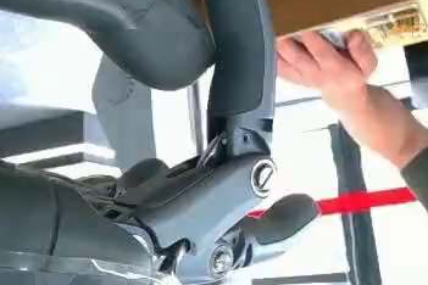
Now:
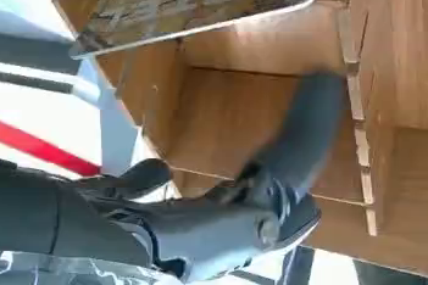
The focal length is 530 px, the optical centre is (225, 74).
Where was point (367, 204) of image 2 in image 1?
out of view
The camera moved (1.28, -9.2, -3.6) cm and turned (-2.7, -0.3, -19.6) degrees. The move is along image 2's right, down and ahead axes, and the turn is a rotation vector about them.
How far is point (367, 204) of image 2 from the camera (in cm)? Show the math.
In image 1: out of view, so can't triangulate
Depth by eye ≈ 20.5 cm
